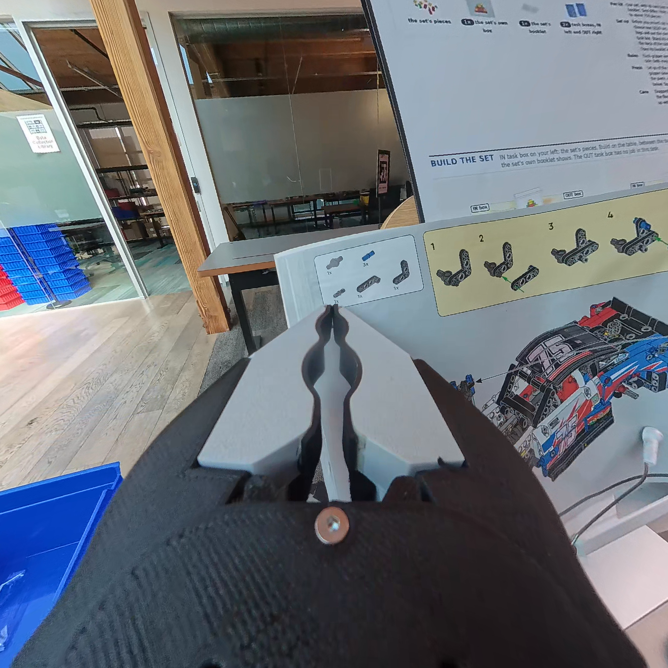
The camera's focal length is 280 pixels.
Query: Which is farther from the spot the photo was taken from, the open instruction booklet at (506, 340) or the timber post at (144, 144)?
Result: The timber post.
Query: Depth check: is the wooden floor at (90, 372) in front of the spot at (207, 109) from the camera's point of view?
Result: Yep.
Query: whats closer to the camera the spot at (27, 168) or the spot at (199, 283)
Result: The spot at (199, 283).
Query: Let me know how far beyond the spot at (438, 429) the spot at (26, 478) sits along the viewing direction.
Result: 1.18 m.
